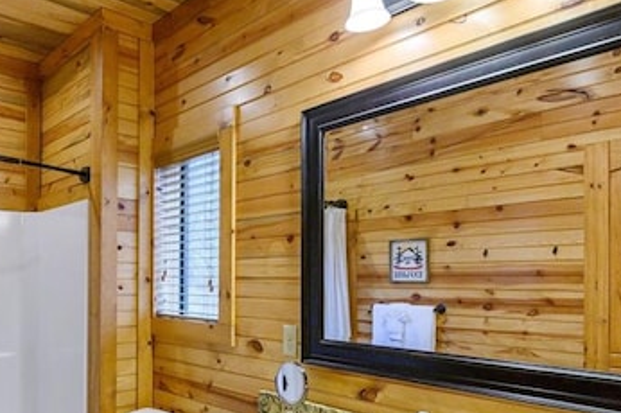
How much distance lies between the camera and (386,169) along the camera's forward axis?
5.87ft

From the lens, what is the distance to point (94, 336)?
248 centimetres

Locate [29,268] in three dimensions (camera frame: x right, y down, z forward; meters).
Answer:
(-1.68, 0.36, 3.02)

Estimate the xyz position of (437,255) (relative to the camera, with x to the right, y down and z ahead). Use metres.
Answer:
(0.35, 0.15, 1.62)

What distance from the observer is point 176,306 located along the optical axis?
2576mm

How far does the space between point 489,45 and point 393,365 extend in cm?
93

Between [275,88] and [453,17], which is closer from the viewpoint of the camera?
[453,17]

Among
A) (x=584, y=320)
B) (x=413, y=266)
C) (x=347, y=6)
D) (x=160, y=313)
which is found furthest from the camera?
(x=160, y=313)

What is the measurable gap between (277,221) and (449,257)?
0.74 metres

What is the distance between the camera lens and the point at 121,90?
2727 millimetres

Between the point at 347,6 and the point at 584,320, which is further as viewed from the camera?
the point at 347,6

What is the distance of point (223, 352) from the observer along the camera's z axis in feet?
7.40

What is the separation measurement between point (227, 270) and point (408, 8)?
3.89 ft

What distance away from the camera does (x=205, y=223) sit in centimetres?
247

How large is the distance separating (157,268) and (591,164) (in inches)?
77.9

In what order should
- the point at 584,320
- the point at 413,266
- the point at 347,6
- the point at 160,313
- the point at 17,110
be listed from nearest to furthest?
1. the point at 584,320
2. the point at 413,266
3. the point at 347,6
4. the point at 160,313
5. the point at 17,110

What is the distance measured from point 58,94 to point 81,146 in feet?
1.74

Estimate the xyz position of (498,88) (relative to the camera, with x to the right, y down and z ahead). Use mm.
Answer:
(478, -297, 1563)

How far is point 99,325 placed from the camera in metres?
2.46

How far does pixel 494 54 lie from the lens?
1570 mm

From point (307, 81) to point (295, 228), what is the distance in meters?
0.54

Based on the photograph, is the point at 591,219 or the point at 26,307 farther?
the point at 26,307

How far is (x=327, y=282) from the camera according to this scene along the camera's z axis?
1874 mm
